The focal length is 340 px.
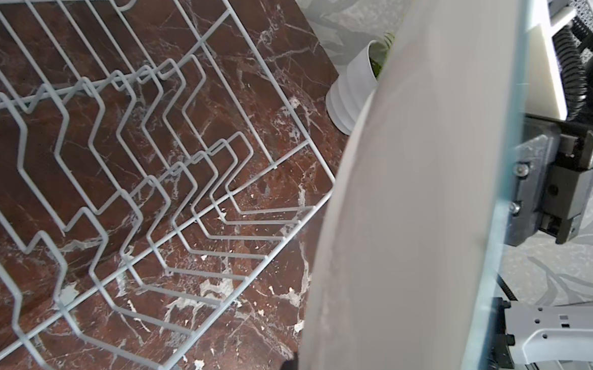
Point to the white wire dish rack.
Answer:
(47,147)

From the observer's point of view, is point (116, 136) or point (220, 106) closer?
point (116, 136)

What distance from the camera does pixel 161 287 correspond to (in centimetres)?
32.7

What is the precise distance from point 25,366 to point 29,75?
8.77 inches

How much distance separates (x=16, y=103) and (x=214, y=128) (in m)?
0.184

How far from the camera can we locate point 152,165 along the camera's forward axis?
36.1 cm

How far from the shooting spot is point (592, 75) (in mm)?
217

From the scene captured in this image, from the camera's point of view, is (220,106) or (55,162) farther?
(220,106)

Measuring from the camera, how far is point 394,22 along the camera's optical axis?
0.659 meters

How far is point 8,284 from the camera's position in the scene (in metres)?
0.254

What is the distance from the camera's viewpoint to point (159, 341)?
1.021ft

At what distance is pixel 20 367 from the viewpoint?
25.1cm

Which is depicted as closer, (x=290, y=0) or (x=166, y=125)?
(x=166, y=125)

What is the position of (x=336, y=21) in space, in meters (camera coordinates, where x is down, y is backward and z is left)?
(-0.324, -0.718, -0.088)

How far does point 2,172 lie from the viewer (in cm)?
28.1

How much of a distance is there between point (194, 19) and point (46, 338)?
1.251ft

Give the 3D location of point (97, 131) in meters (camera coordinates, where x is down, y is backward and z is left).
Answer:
(-0.047, -0.338, 0.187)

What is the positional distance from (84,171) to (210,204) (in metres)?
0.122
